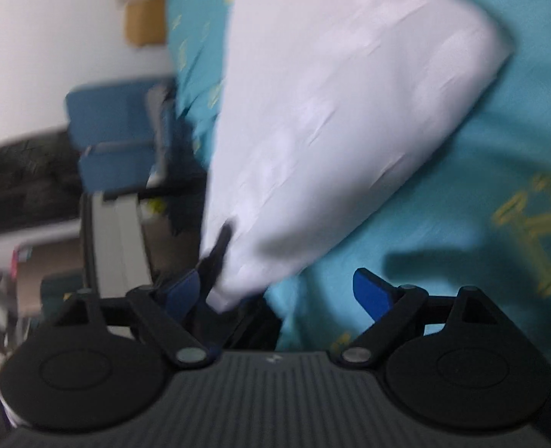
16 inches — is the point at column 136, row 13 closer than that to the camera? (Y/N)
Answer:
N
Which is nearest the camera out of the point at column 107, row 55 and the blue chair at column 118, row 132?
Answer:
point at column 107, row 55
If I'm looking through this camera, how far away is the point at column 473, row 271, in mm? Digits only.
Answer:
110
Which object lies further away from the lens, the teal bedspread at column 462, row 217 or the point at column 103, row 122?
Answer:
point at column 103, row 122
